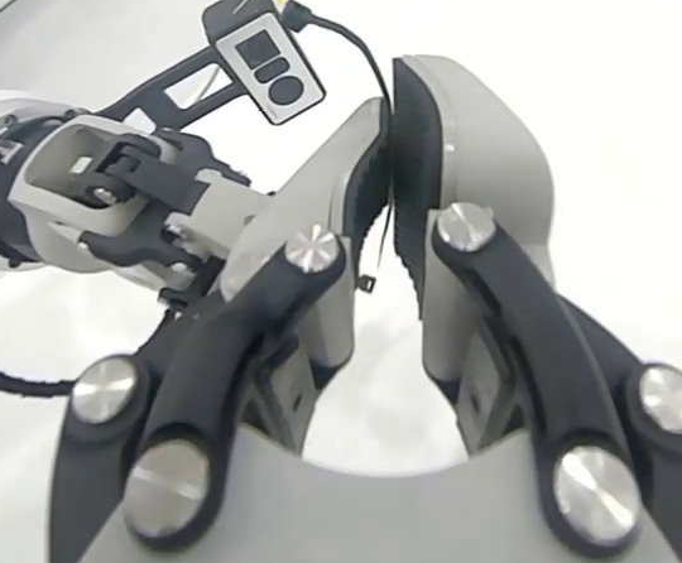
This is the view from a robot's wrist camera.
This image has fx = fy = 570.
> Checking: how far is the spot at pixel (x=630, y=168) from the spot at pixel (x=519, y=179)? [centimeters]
approximately 29cm
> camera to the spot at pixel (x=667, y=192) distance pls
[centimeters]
approximately 32cm
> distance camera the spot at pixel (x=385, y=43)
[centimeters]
approximately 46cm
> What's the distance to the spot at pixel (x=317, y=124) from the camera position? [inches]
approximately 18in
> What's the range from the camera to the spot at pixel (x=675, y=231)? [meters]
approximately 0.32m
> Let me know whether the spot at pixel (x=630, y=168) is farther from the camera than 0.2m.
yep
